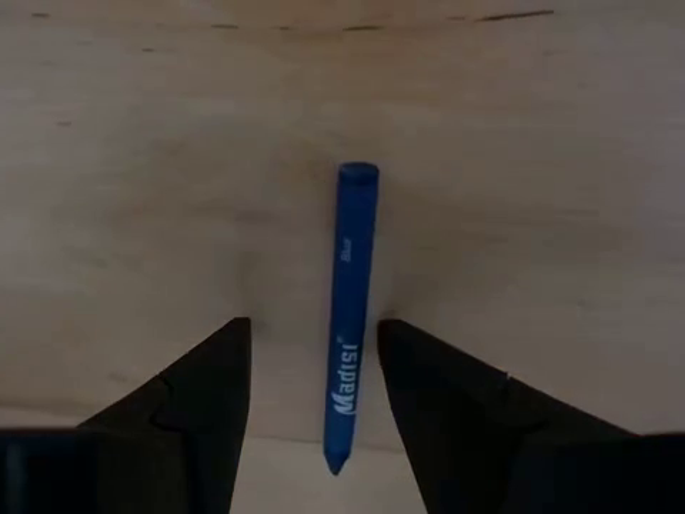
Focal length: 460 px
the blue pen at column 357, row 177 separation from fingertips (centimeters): 4
